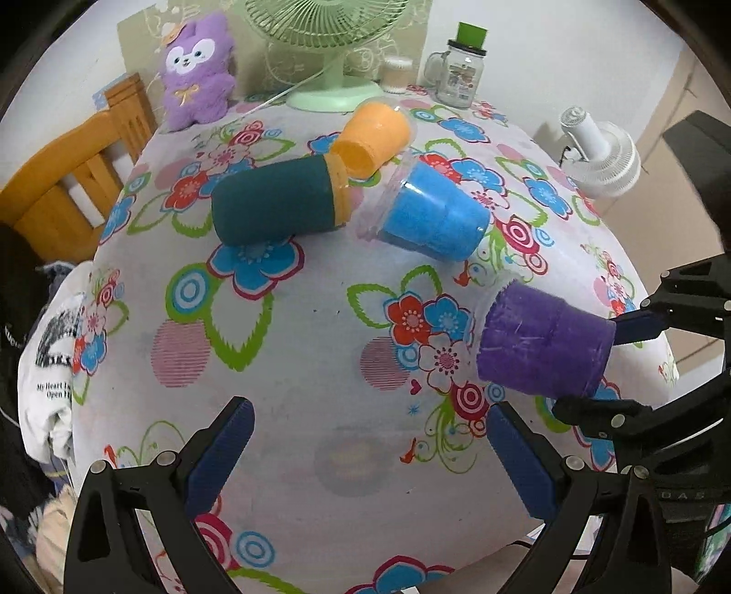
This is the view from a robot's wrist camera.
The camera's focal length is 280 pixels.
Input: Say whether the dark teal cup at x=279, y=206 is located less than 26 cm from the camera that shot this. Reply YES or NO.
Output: YES
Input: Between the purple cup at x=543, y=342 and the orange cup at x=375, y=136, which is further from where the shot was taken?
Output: orange cup
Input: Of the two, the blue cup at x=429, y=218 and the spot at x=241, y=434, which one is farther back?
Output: blue cup at x=429, y=218
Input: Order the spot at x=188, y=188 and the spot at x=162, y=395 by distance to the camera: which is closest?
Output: spot at x=162, y=395
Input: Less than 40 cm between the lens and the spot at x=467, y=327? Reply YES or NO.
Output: YES
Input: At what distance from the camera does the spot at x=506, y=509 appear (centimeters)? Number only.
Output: 15.0
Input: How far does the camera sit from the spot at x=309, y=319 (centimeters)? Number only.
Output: 20.2
